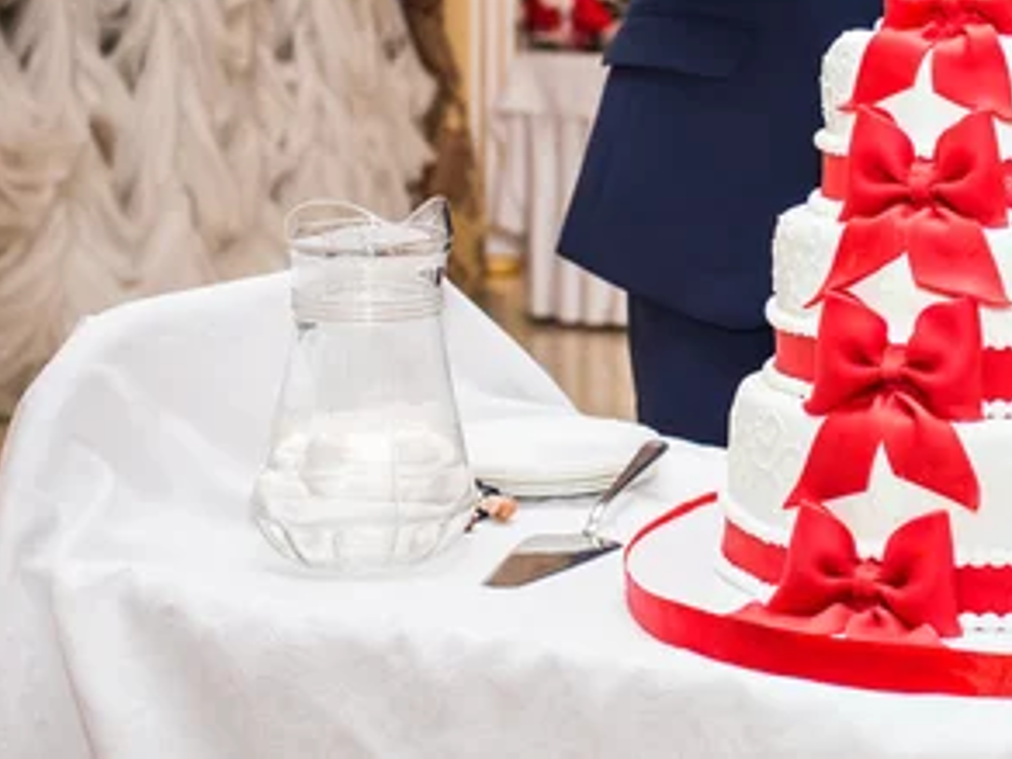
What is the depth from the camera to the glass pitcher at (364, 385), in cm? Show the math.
Edges: (353, 204), (367, 573)
Real size across the line of sight ≈ 25.7 cm
Apparent size = √((367 - 353)² + (573 - 204)²) = 369 px
Focal length ≈ 2370 px
Distance = focal length × real size / apparent size = 2370 × 25.7 / 369 = 165.1 cm
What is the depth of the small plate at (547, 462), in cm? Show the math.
Edges: (464, 437), (655, 437)
Real size across the line of sight ≈ 15.8 cm
Apparent size = 655 - 464 = 191 px
Distance = focal length × real size / apparent size = 2370 × 15.8 / 191 = 196.1 cm
